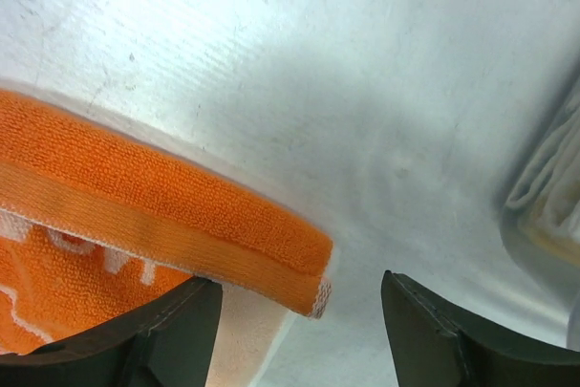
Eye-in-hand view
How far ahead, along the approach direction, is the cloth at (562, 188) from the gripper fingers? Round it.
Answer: Approximately 2 cm
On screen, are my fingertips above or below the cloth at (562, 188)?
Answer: Below
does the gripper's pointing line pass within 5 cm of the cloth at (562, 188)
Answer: No
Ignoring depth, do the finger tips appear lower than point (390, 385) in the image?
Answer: No
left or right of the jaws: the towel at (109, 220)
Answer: Left
